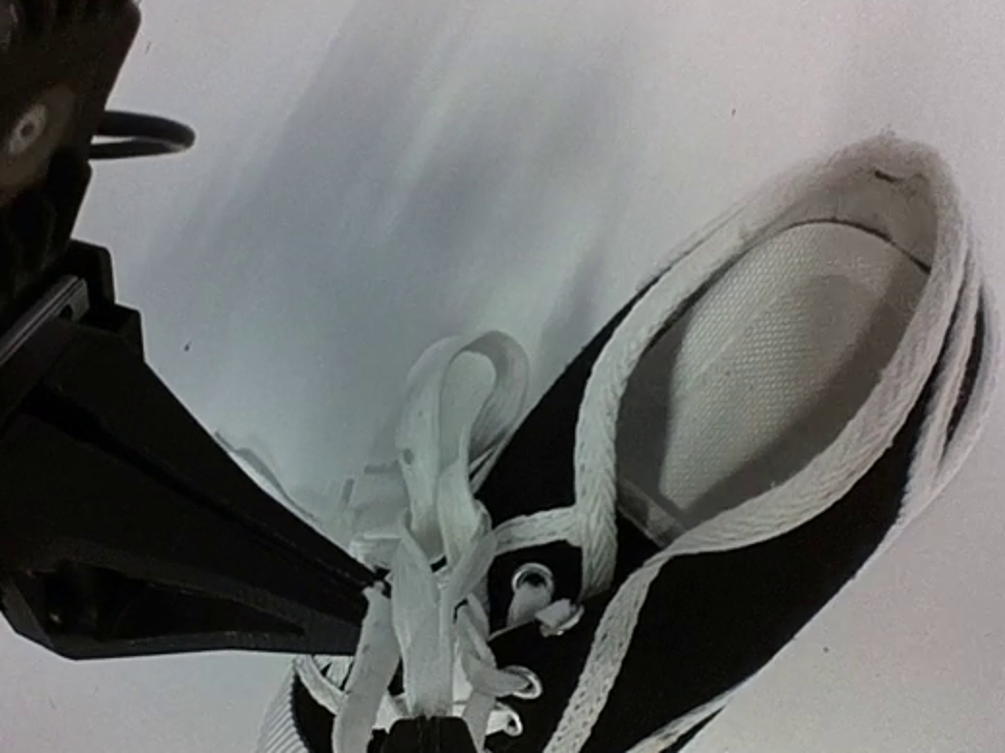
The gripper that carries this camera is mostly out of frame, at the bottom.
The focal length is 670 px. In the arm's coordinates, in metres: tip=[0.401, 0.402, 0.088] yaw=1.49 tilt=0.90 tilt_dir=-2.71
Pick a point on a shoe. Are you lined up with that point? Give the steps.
Shoe: pixel (760, 523)
Where the gripper would land, going straight down: (513, 717)
Gap right in the image ~ 0.050 m
Gap up in the image ~ 0.032 m
Image right, in the arm's axes = (cos(yaw), sin(yaw)) = (cos(1.49), sin(1.49)) = (0.081, 0.997)
Image up, in the arm's axes = (-sin(yaw), cos(yaw)) = (-0.997, 0.081)
Move = gap right * image right + gap up * image up = 0.050 * (0.081, 0.997) + 0.032 * (-0.997, 0.081) = (-0.028, 0.052) m
Goal = tip + move = (0.401, 0.402) + (-0.028, 0.052) = (0.373, 0.454) m
Length of the move = sqrt((-0.028)**2 + 0.052**2) = 0.059 m
Lined up (within 0.02 m)? 0.059 >= 0.02, so no
